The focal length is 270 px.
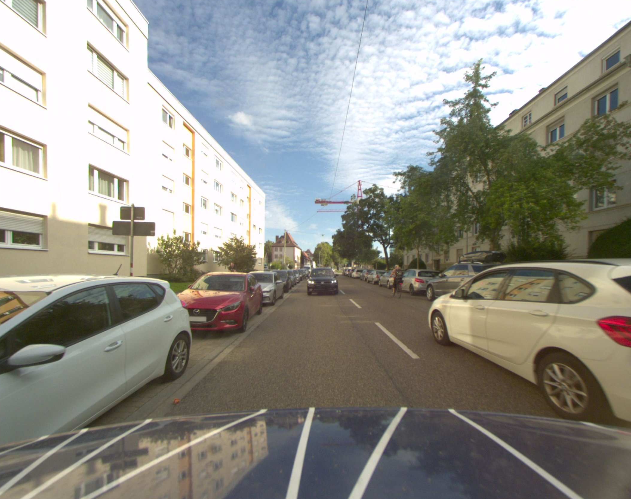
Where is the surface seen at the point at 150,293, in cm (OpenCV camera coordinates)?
(-222, 60, 360)

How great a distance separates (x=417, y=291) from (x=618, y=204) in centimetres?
1422

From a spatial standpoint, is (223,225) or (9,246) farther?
(223,225)

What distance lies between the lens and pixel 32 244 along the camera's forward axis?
34.4ft

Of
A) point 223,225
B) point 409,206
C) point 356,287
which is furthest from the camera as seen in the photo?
point 223,225

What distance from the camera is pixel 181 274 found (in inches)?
828

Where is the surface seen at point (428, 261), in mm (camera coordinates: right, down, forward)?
(19175, 2115, 46367)

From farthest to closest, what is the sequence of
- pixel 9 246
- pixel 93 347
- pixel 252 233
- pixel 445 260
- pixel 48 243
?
pixel 252 233 → pixel 445 260 → pixel 48 243 → pixel 9 246 → pixel 93 347

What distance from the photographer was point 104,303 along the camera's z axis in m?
2.76

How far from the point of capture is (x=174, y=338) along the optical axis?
3.61 metres

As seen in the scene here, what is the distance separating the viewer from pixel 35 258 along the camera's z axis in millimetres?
10150

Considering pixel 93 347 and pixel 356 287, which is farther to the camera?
pixel 356 287

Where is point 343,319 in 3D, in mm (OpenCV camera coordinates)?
(905, 2276, 8646)

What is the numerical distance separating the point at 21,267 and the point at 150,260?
1080cm

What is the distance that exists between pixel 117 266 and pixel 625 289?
17.4 meters

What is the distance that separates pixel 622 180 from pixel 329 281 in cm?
1888

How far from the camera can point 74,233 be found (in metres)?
11.8

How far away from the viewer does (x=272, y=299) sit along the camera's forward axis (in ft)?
36.9

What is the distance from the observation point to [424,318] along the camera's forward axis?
840 cm

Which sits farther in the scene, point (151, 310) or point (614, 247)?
point (614, 247)

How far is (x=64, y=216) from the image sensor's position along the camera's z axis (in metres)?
11.4

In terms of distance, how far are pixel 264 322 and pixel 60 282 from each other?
9305 mm

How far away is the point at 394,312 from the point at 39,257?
13523mm
